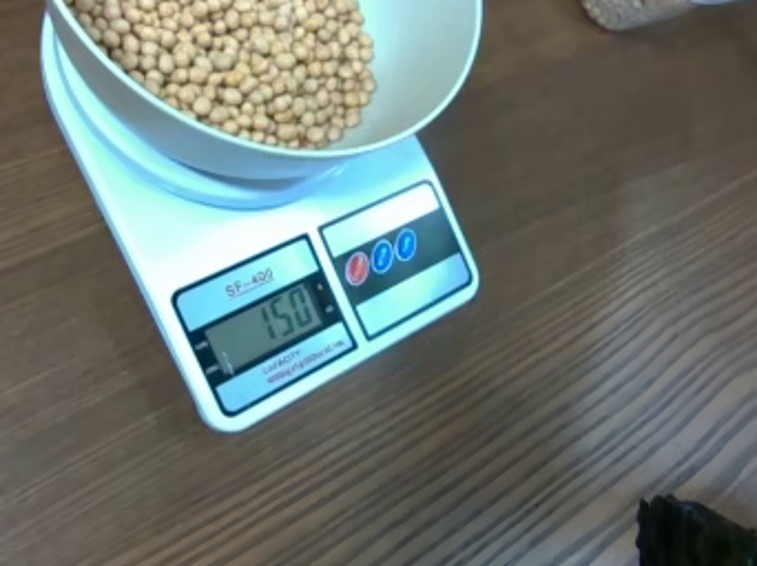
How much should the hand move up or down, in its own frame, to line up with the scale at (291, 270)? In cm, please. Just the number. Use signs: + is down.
6.1

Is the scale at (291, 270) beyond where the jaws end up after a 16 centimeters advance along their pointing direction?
yes

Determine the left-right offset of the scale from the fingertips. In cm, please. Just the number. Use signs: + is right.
-1.4

